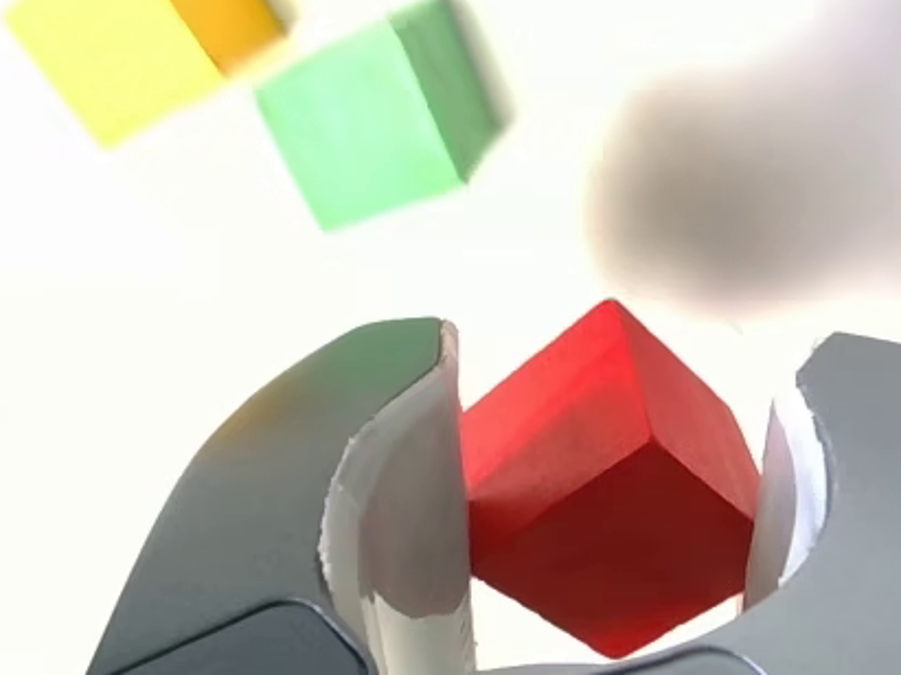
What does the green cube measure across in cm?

4 cm

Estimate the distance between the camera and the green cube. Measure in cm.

19 cm

